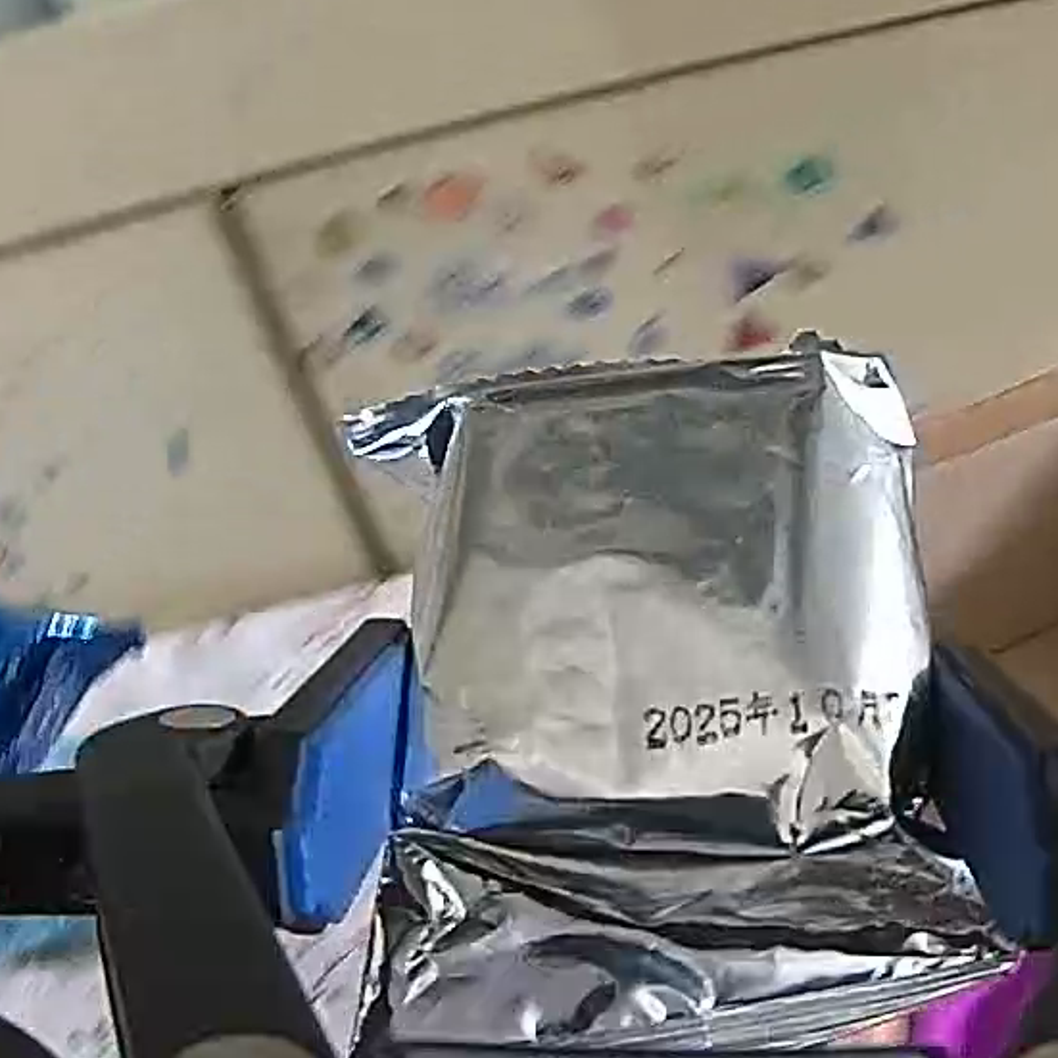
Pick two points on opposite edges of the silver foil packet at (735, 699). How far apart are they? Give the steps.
Actual span ≈ 4.6 cm
Edges: (421, 737), (920, 678)
Span in the image = √((920 − 421)² + (737 − 678)²) = 502 px
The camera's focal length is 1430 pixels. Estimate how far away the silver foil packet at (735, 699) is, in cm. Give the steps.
Distance from the camera = focal length × actual span ÷ span in the image = 1430 × 4.6 ÷ 502 = 13.1 cm
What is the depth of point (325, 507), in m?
0.450
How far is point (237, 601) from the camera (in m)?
0.466
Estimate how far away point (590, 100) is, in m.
0.388
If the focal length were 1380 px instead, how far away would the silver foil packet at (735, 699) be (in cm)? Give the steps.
Distance from the camera = focal length × actual span ÷ span in the image = 1380 × 4.6 ÷ 502 = 12.6 cm
